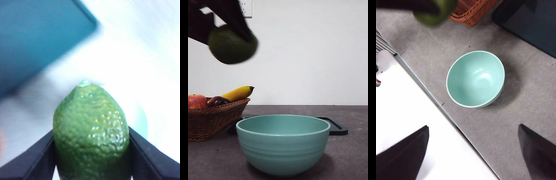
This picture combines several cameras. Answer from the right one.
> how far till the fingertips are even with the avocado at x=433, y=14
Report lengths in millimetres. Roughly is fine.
The avocado at x=433, y=14: 121 mm.
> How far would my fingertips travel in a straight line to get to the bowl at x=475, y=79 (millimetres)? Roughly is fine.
About 262 mm from the bowl at x=475, y=79.
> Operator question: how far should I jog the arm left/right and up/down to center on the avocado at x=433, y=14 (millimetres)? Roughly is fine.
Jog 49 mm left and 83 mm up.
